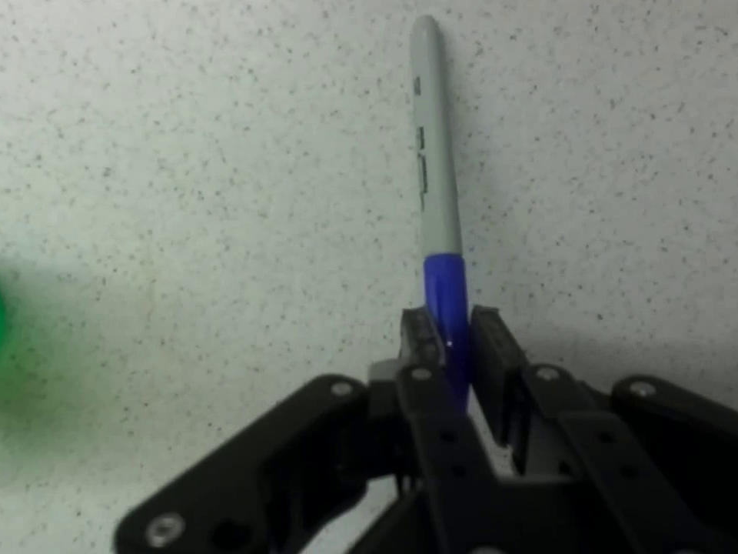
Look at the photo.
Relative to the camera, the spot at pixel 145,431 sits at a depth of 0.22 m.
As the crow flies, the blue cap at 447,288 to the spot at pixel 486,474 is 0.09 m.
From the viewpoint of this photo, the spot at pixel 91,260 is 0.20 m away.
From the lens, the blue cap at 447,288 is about 0.18 m away.
